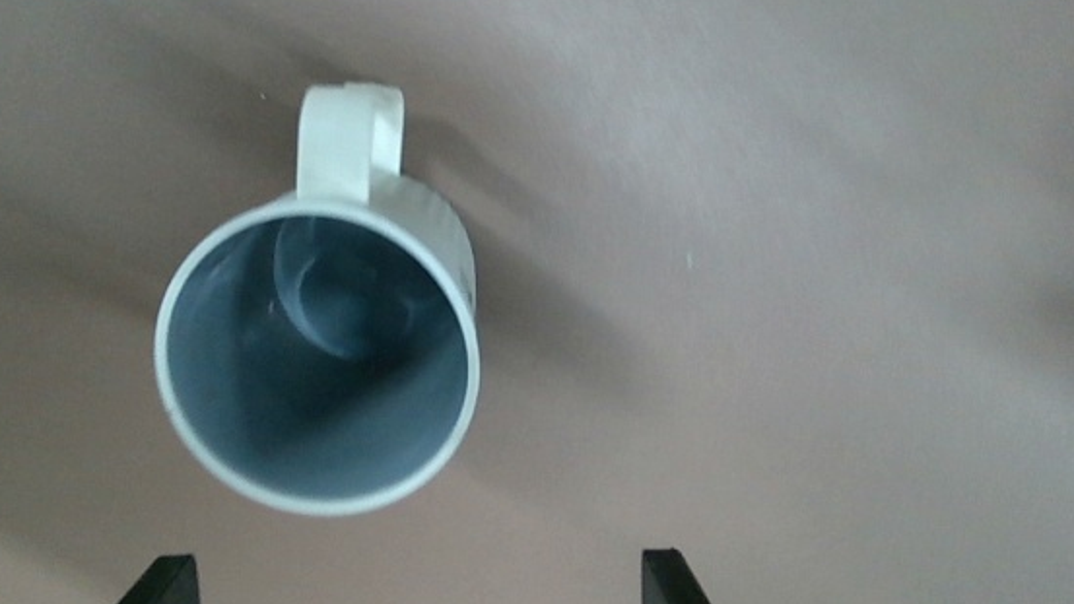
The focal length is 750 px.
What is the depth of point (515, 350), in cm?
27.8
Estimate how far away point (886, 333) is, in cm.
27.1
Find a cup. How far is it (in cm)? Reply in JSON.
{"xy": [319, 358], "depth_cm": 27.3}
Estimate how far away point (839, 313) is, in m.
0.270
